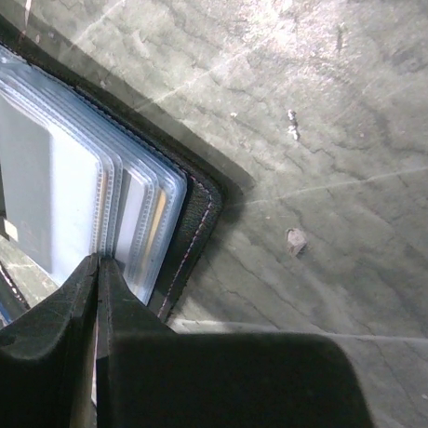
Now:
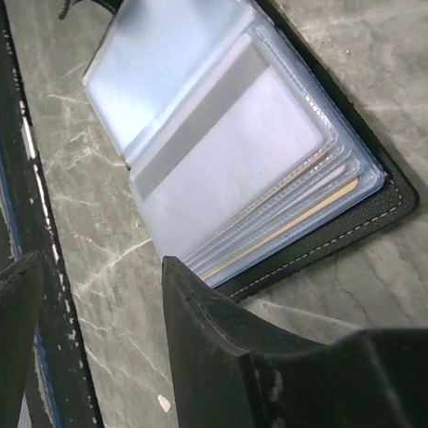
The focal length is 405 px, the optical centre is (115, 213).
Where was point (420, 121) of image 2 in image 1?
[194, 99]
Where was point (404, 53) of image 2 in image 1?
[149, 36]
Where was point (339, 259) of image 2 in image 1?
[209, 260]
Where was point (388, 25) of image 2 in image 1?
[124, 14]
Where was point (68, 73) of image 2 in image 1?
out of view
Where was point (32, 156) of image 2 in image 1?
out of view
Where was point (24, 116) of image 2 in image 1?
out of view
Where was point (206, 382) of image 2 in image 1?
on the gripper
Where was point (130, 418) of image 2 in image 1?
out of view
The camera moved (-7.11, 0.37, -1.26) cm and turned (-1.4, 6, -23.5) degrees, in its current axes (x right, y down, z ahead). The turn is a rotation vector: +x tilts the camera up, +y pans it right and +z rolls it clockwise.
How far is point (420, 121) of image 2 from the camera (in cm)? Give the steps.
Match in image 1: (194, 99)
Lens distortion: small
Without the rotation = (194, 99) rotated by (1.4, -6, 23.5) degrees = (192, 123)
Disparity in x = 192 - 420 = -228 px
Pixels from centre = 192 - 115 = 77 px
Depth = (focal length · move right - pixels from centre · move ahead) / disparity = (405 · (-7.11) - 77 · (-1.26)) / (-228) = (-2879.55 - (-97.02)) / (-228) = -2782.53 / (-228) = 12.2 cm
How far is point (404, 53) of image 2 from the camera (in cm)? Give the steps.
Match in image 1: (149, 36)
Lens distortion: small
Without the rotation = (149, 36) rotated by (1.4, -6, 23.5) degrees = (177, 46)
Disparity in x = 177 - 404 = -227 px
Pixels from centre = 177 - 115 = 62 px
Depth = (focal length · move right - pixels from centre · move ahead) / disparity = (405 · (-7.11) - 62 · (-1.26)) / (-227) = (-2879.55 - (-78.12)) / (-227) = -2801.43 / (-227) = 12.3 cm
